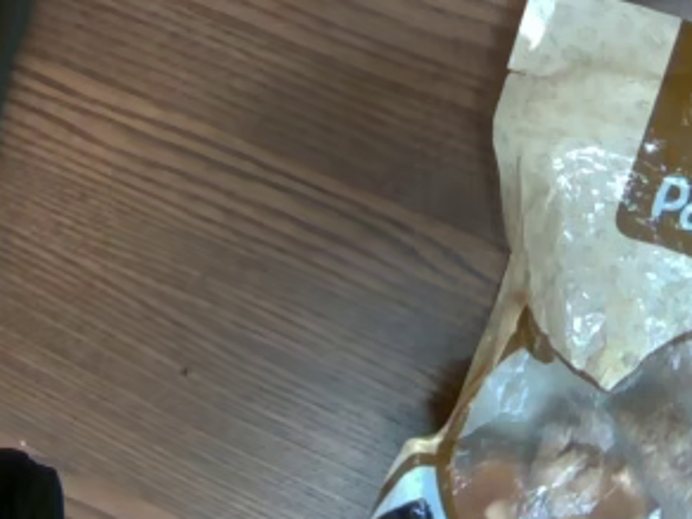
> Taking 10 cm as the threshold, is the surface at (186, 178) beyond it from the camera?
yes
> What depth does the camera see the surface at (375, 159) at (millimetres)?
273 mm
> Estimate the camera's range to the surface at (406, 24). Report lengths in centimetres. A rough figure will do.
26 cm
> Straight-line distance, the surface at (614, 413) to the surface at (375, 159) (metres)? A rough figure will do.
0.12 m
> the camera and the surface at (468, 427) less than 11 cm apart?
no
